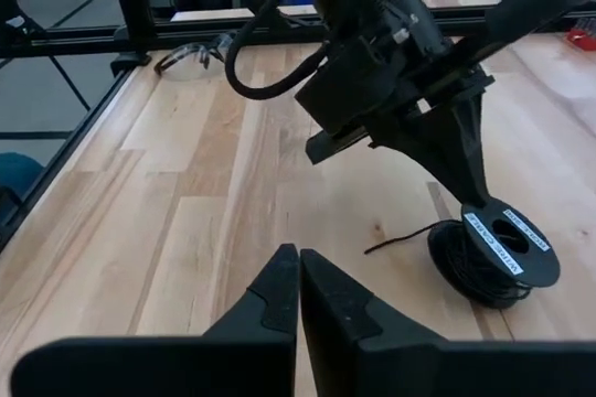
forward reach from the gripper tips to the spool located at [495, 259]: 8.7 centimetres.
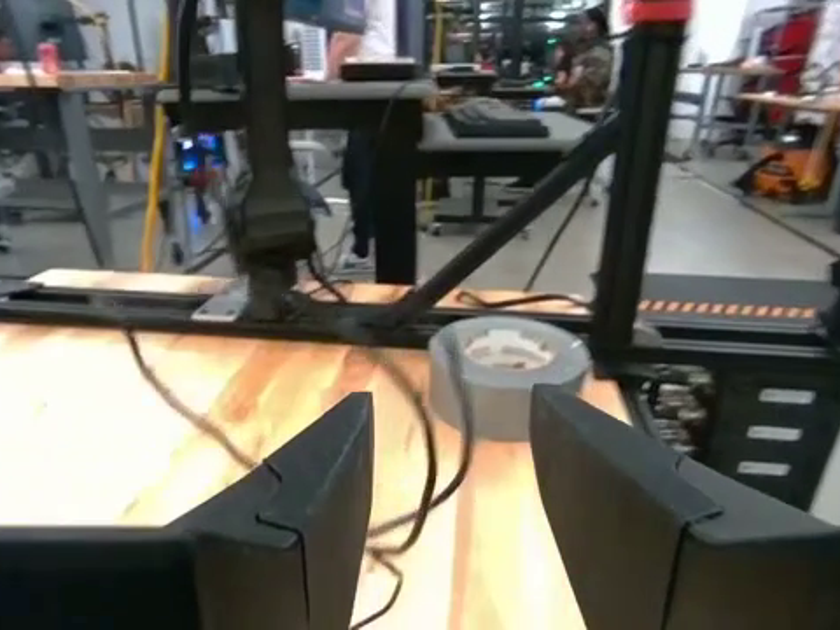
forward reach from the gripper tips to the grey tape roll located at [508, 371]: 32.2 centimetres.
